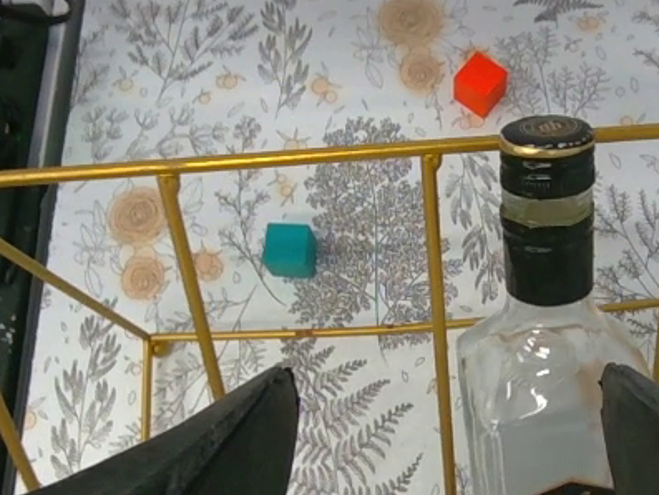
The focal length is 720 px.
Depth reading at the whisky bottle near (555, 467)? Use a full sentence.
The distance between the lens and the whisky bottle near (555, 467) is 22.8 centimeters.
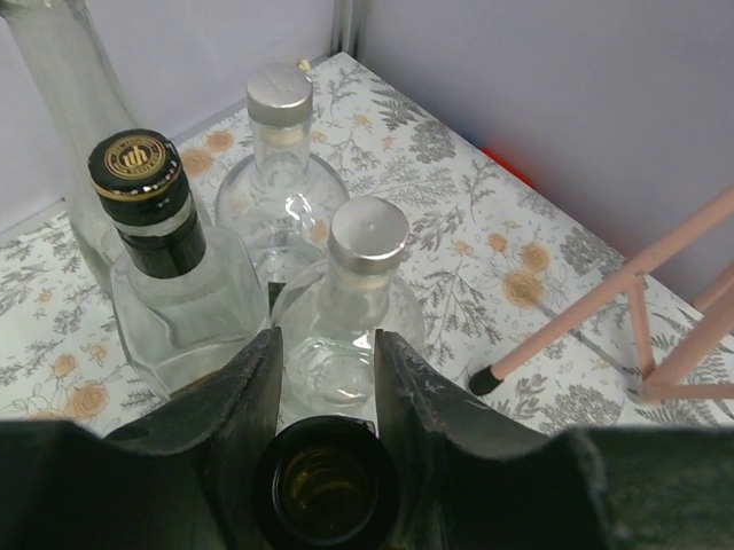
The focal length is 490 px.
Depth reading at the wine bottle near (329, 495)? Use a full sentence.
The distance between the lens and the wine bottle near (329, 495) is 9.6 centimeters.
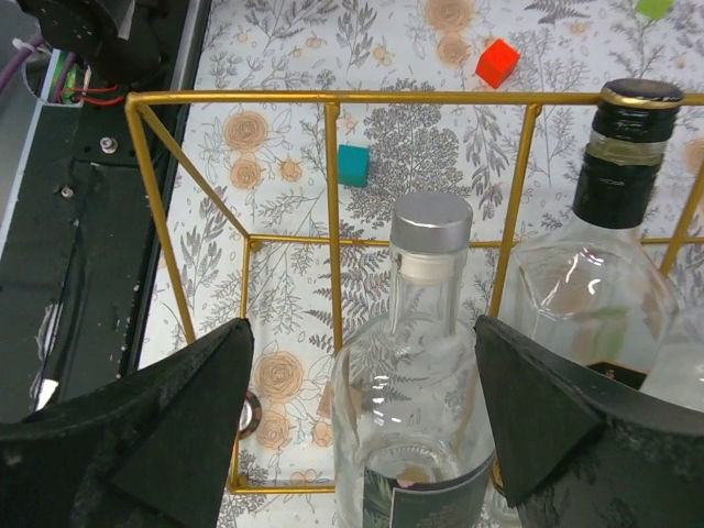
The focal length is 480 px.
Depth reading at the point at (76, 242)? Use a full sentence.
The distance between the lens and the point at (76, 242) is 40.7 centimeters.
